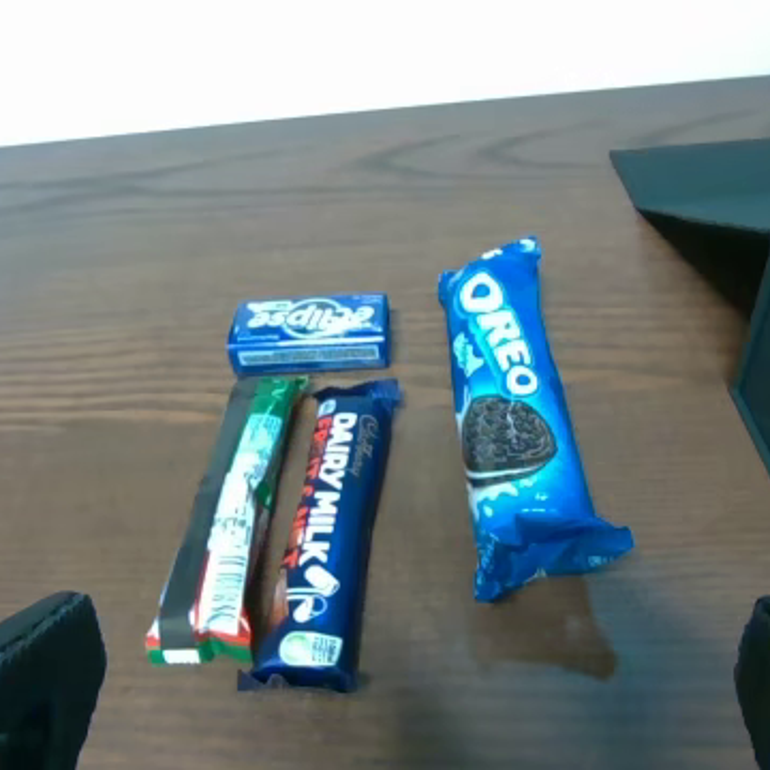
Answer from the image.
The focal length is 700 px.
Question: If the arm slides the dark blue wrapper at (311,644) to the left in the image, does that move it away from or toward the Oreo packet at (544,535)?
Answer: away from

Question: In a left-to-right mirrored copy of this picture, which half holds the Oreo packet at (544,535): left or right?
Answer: left

